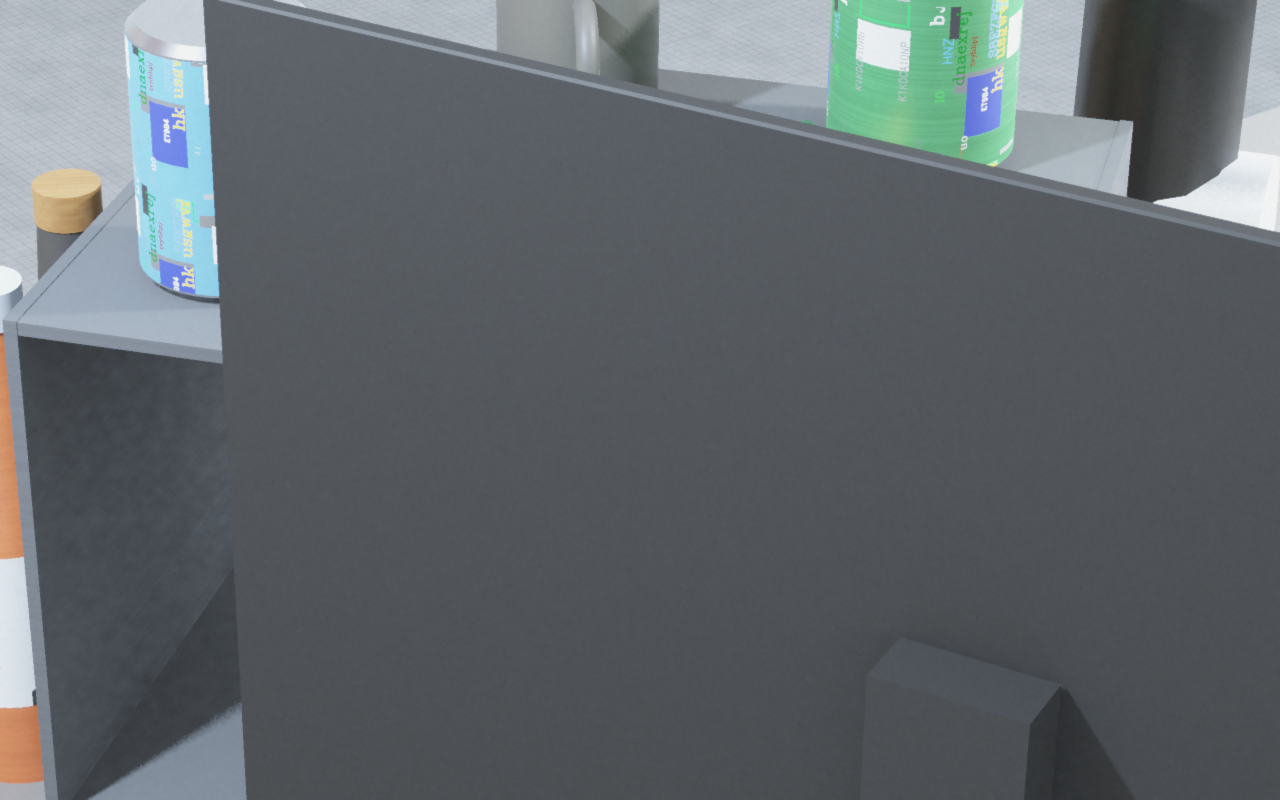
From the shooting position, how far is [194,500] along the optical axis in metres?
1.550

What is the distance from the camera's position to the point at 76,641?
143.0cm

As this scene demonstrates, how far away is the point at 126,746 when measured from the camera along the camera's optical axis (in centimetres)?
148.5

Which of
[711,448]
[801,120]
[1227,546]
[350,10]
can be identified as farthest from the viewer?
[350,10]

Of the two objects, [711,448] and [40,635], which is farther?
[40,635]

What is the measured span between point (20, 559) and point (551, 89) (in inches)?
18.43

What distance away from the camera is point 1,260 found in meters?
3.626

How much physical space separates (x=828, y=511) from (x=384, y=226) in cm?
17.5

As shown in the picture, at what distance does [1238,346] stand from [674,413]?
7.72 inches

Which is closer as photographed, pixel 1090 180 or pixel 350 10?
pixel 1090 180

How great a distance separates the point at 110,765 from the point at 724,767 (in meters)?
0.432

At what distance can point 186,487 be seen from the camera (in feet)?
5.044

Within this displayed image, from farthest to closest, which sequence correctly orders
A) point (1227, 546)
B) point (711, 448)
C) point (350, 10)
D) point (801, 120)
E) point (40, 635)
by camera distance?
point (350, 10) → point (801, 120) → point (40, 635) → point (711, 448) → point (1227, 546)

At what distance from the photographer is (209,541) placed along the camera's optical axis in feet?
5.177

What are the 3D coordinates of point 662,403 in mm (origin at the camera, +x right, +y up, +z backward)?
(7, -1, -1076)

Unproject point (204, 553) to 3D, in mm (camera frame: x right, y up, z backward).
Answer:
(-204, -72, -1573)

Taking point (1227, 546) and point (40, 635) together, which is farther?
point (40, 635)

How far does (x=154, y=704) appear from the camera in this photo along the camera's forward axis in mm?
1514

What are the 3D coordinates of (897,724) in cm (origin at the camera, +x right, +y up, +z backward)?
(8.1, -10.1, -105.0)

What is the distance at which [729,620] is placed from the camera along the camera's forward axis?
1.101 metres

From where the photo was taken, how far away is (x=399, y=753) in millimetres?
1202

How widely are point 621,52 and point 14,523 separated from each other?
0.327 m

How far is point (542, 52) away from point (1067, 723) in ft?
1.635
